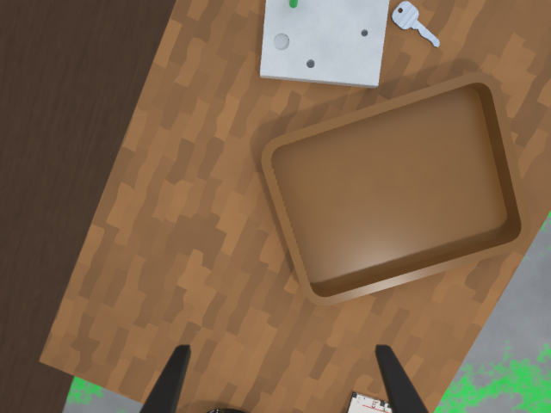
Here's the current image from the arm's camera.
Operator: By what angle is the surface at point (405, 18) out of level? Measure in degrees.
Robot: 0
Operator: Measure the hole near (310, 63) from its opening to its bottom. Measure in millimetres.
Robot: 7
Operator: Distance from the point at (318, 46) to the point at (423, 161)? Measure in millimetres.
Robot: 131
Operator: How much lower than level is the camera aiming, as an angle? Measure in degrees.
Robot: 81
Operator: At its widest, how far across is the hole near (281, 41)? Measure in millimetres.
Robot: 13
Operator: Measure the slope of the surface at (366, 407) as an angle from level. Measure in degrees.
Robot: 11
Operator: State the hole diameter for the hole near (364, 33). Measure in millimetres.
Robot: 5
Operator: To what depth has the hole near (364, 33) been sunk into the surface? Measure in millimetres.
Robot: 7
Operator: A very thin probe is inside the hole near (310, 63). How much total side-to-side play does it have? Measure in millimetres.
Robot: 7
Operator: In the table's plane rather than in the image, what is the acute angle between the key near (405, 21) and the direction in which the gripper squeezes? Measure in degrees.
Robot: 40
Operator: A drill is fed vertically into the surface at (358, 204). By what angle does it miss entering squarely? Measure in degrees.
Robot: 0
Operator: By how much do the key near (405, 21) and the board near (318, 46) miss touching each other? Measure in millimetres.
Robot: 6
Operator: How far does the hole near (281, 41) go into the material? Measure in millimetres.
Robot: 3
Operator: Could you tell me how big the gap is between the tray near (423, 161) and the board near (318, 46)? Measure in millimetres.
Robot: 14
